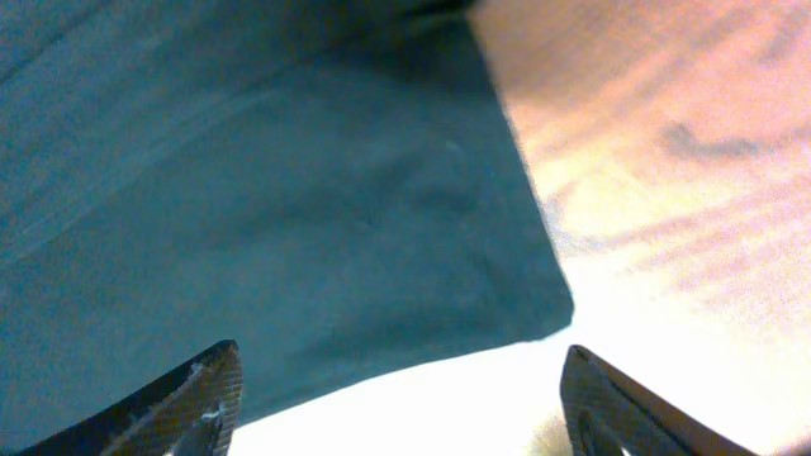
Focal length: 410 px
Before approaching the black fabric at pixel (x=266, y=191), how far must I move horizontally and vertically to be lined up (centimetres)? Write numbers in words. seven centimetres left / zero centimetres up
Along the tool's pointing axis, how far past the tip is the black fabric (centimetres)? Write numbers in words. twelve centimetres
